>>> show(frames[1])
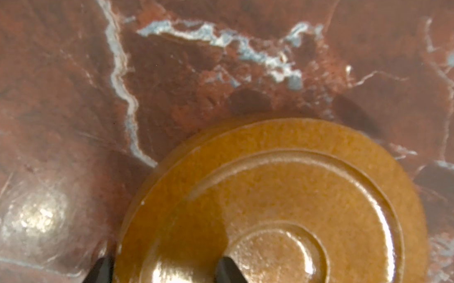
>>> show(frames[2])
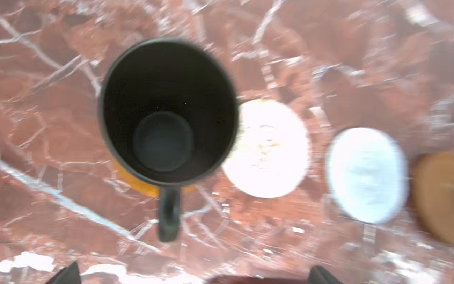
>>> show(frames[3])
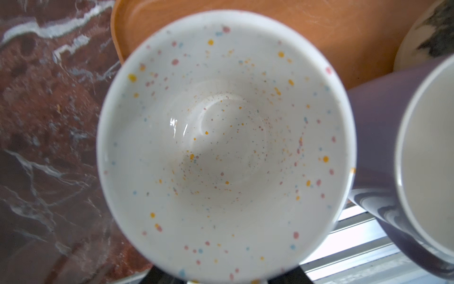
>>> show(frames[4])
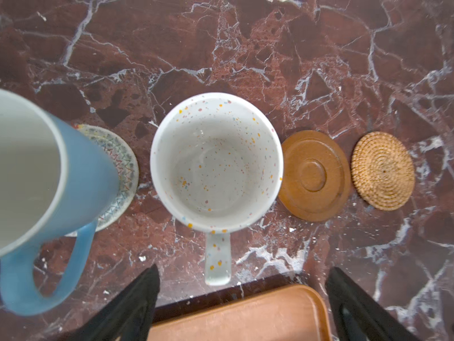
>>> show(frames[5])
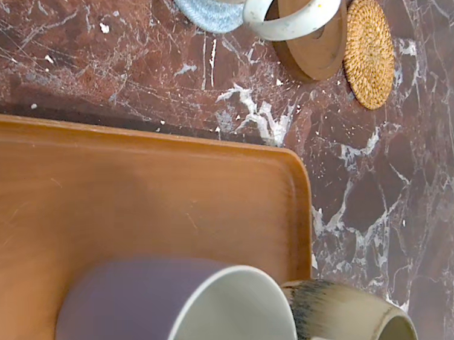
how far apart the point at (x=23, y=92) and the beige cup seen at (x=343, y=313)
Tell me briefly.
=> Best guess: 21.7 cm.
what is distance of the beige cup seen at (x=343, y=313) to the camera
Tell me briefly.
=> That's 26.4 cm.
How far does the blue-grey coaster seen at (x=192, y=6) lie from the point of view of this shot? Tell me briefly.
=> Approximately 27.8 cm.
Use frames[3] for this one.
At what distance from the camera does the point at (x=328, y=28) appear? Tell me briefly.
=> 14.6 cm from the camera.
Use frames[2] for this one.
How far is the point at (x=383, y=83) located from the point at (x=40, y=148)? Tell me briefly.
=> 42.7 cm or so.
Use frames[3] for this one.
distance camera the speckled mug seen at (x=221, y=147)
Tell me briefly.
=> That's 12.9 cm.
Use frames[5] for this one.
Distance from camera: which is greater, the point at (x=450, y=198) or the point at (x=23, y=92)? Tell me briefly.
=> It would be the point at (x=450, y=198).
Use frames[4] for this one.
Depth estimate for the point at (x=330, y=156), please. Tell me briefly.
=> 24.3 cm or so.
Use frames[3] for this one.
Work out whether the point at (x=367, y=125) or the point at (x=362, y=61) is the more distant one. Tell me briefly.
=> The farther one is the point at (x=362, y=61).
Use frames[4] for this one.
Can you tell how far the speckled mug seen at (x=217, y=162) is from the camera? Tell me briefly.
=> Roughly 22.6 cm from the viewpoint.
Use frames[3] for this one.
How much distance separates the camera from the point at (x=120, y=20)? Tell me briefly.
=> I'd say 13.5 cm.
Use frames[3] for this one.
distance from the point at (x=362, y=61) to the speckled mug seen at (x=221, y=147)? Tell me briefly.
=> approx 15.1 cm
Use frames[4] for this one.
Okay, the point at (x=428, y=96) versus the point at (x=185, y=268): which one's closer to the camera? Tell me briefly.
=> The point at (x=185, y=268) is closest.
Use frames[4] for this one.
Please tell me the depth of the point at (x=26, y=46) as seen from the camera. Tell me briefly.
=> It's 22.2 cm away.
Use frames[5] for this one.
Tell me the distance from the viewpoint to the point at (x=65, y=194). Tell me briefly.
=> It's 20.1 cm away.
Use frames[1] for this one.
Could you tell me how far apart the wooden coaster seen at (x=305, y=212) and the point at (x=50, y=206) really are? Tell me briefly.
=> I get 8.5 cm.
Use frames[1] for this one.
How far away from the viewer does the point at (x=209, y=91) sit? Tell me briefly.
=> The depth is 9.0 cm.
